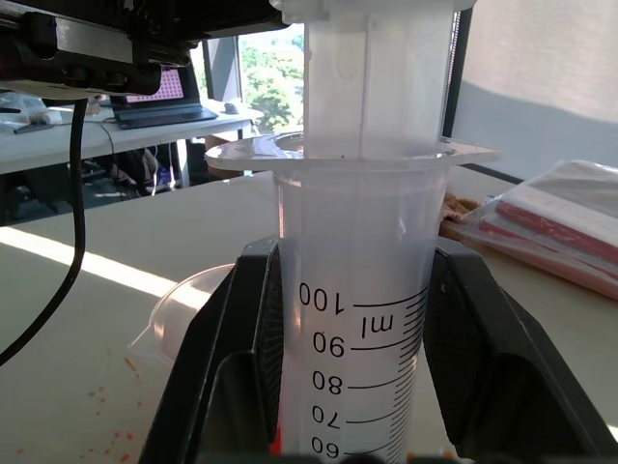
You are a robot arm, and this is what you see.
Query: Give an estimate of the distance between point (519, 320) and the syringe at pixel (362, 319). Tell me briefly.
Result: Straight-line distance, point (519, 320) to the syringe at pixel (362, 319): 29 mm.
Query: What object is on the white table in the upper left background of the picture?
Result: A laptop
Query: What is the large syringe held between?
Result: Two black gripper fingers
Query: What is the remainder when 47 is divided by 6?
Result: Five
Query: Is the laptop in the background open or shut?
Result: The laptop is open.
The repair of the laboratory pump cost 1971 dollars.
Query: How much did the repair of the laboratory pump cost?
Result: The repair cost 1971 dollars.
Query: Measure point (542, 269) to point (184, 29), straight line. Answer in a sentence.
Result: The actual distance between point (542, 269) and point (184, 29) is close to 448 mm.
